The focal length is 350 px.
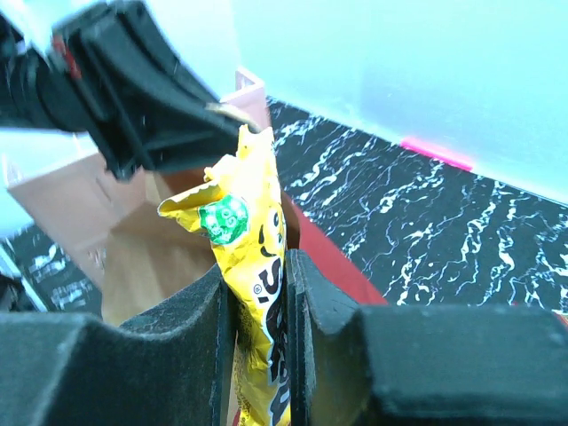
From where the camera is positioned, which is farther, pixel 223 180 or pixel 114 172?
pixel 114 172

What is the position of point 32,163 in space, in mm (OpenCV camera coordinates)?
(-520, -108, 711)

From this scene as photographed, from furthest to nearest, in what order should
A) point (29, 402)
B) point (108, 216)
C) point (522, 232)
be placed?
point (522, 232) > point (108, 216) > point (29, 402)

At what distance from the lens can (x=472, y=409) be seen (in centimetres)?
2.9

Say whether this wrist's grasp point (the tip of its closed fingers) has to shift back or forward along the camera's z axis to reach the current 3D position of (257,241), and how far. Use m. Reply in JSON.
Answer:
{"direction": "back", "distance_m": 0.044}

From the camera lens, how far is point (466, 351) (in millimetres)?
31

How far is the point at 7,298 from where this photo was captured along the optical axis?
0.473 m

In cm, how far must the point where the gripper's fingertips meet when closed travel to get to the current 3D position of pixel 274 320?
4.0

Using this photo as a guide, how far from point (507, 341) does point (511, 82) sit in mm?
709

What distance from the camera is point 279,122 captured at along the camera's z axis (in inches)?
35.00

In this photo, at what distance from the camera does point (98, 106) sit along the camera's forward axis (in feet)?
0.666

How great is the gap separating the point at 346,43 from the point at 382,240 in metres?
0.443

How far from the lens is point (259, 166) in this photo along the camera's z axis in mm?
113

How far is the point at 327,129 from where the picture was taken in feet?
2.781

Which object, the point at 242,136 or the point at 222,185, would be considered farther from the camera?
the point at 242,136

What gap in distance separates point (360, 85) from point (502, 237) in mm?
436

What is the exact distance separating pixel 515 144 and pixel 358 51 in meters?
0.362

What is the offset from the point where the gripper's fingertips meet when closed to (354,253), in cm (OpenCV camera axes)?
(12.7, 4.7, 44.8)

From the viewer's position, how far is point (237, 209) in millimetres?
98

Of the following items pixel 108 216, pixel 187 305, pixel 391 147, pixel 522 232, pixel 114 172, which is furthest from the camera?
pixel 391 147

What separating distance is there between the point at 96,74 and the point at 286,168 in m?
0.580

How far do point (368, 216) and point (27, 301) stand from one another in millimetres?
621

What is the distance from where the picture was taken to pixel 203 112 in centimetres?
22.4

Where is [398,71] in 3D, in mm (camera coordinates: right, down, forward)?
(233, -297, 712)

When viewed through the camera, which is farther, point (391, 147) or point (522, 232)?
point (391, 147)

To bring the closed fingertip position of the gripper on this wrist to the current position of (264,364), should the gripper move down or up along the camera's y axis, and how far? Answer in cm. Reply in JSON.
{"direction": "down", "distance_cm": 3.3}

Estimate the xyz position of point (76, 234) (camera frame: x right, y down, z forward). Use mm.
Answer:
(-267, 24, 444)
